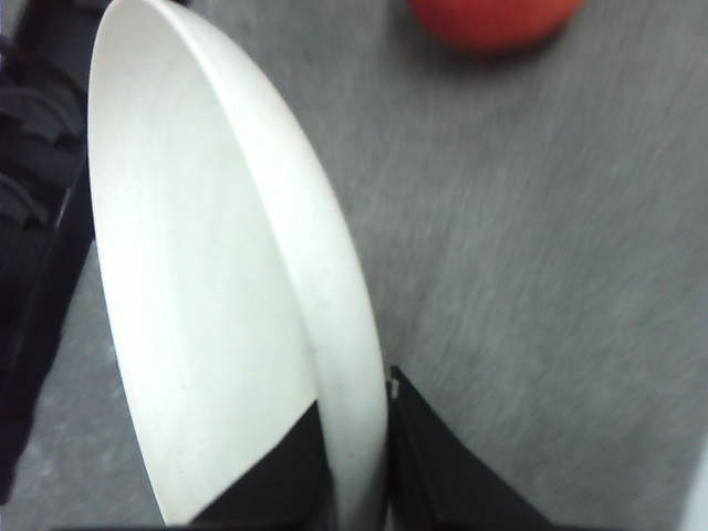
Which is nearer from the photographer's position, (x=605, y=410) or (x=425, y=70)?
(x=605, y=410)

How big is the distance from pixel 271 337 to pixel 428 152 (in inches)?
4.53

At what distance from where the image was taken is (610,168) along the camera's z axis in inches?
7.91

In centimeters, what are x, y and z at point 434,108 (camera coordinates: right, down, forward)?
(3.0, -7.2, 23.2)

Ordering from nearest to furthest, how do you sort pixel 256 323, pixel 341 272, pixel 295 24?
pixel 341 272 → pixel 256 323 → pixel 295 24

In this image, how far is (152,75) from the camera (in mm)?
167

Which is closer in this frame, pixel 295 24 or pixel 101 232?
pixel 101 232

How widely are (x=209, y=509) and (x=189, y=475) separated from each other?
6.08 inches

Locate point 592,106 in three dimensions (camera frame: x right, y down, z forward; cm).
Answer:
(9.2, -6.5, 20.8)

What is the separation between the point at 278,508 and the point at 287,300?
0.09 meters

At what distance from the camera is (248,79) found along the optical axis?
97 mm

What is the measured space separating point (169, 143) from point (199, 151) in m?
0.02

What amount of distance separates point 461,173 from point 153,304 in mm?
149

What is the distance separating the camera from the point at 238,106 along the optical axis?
90 millimetres

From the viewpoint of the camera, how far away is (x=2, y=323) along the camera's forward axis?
0.897ft

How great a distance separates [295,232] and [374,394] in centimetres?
3.2

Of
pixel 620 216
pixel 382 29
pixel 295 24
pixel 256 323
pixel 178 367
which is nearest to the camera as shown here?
pixel 256 323

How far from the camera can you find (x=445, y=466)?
82mm

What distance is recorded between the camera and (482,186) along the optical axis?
21.7 cm

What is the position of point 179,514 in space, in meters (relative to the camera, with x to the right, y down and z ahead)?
(-0.078, 0.103, 0.208)

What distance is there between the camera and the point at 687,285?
0.18 m

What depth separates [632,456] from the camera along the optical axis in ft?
0.59

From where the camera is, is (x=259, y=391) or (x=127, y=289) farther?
(x=127, y=289)
